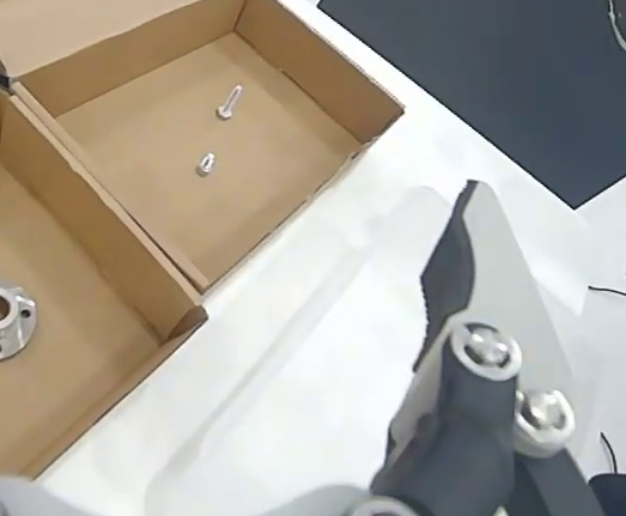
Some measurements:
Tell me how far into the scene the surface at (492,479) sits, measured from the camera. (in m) 0.079 meters.
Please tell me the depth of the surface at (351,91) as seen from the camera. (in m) 0.601 meters.
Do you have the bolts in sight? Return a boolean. True
